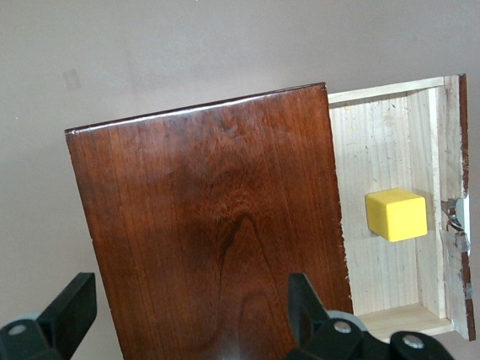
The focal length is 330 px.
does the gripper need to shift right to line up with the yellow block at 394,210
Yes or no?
yes
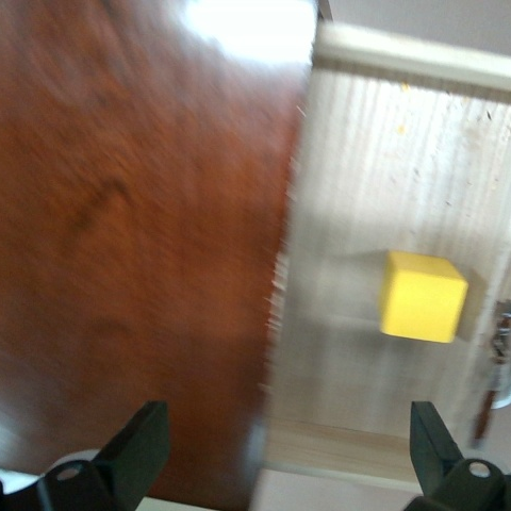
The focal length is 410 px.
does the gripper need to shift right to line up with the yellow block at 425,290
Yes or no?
yes
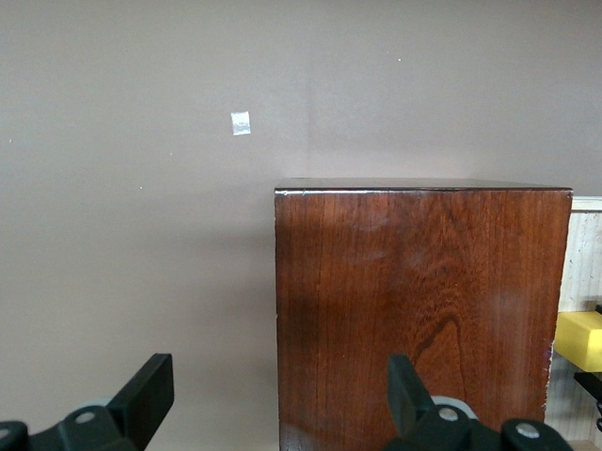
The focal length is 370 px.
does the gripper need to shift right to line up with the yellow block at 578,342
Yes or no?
yes
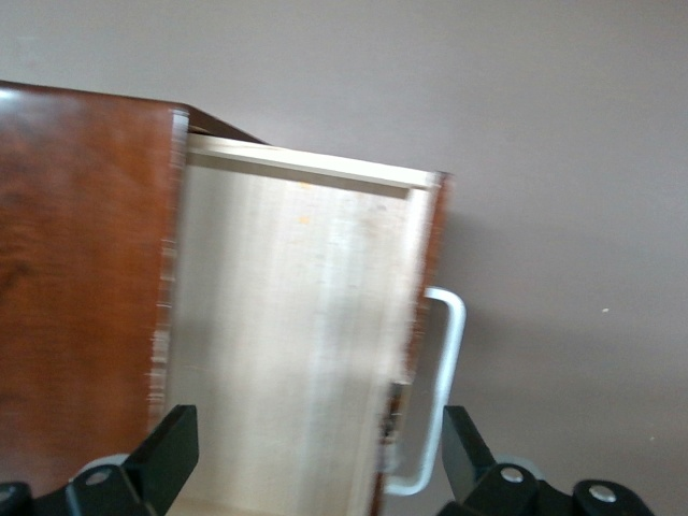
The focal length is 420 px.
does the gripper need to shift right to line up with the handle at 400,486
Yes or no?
yes
